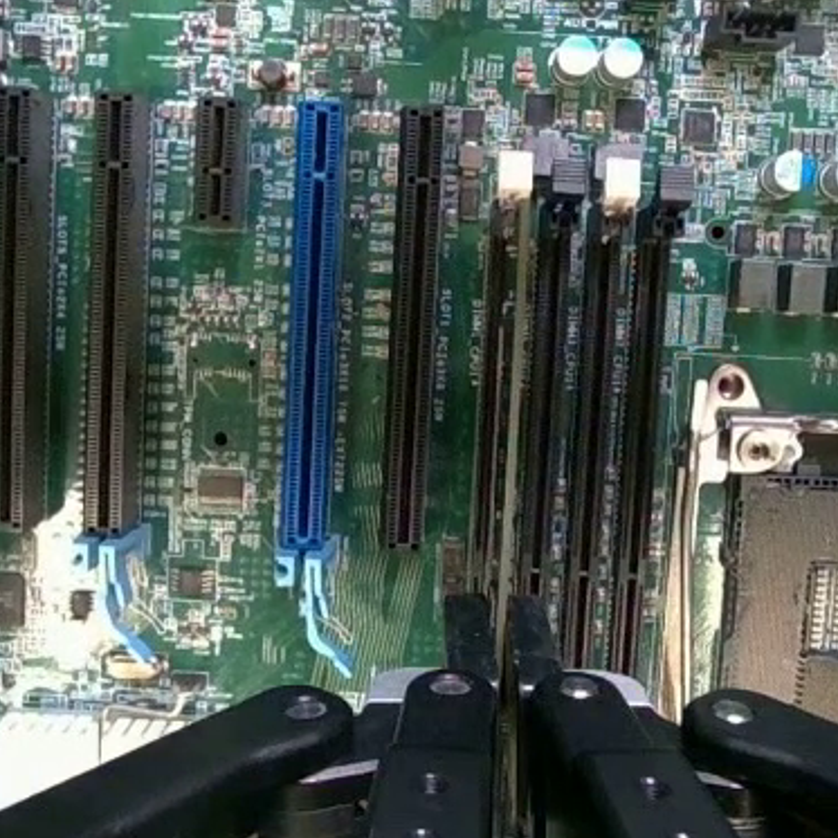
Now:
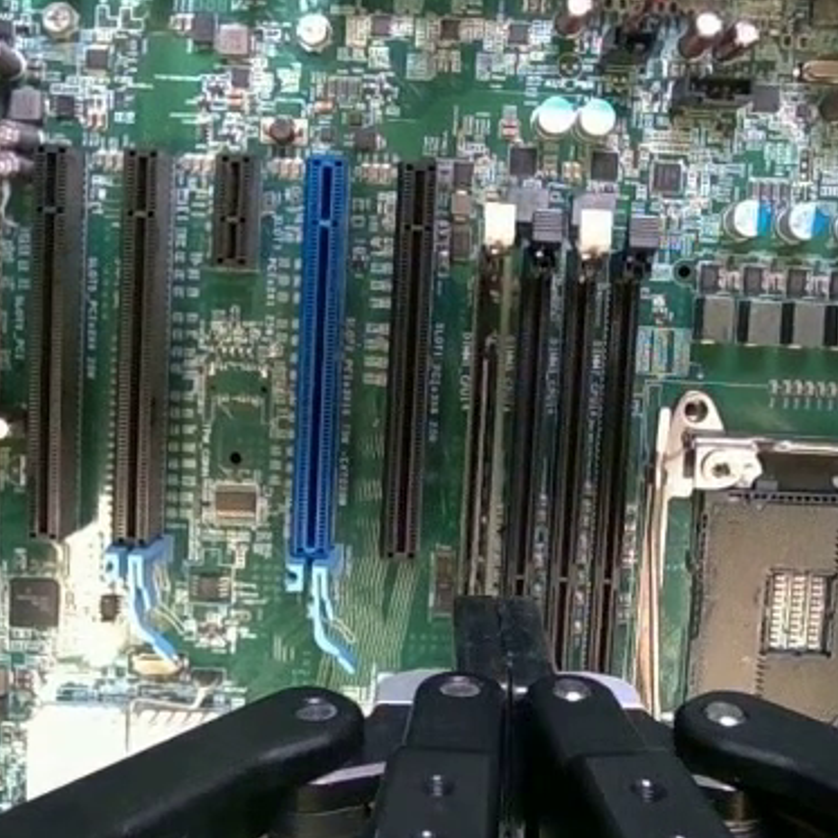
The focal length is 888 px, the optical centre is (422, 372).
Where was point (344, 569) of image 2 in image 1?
[341, 562]
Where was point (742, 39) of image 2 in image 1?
out of view
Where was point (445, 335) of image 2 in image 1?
[453, 303]
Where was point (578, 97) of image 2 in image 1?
[601, 38]
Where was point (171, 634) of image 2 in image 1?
[149, 634]
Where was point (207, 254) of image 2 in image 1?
[189, 212]
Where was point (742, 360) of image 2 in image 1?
[782, 331]
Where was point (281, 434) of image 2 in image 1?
[271, 413]
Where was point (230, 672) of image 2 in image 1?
[214, 676]
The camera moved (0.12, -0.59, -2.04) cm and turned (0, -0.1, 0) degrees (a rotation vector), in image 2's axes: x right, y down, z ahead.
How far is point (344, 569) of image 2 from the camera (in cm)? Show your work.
Same point in image 1: (341, 562)
Lens distortion: small
Corrected for the turn = (341, 562) rotated by (0, 0.1, 0) degrees = (343, 562)
Parallax in y = 562 - 569 = -7 px, too small to triangulate
Estimated depth ≈ 21.0 cm
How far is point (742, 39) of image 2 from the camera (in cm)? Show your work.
Same point in image 1: out of view, so can't triangulate
Estimated depth ≈ 19.1 cm
